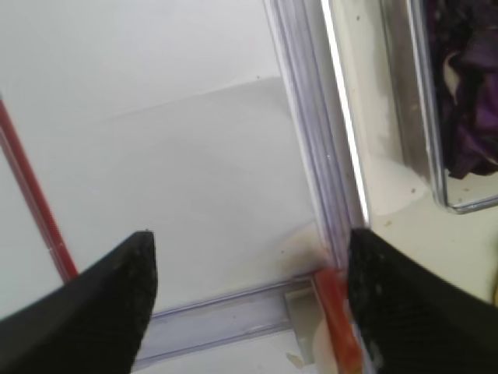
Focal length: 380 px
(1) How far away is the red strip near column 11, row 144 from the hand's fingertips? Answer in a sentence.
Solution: I'd put it at 0.170 meters.
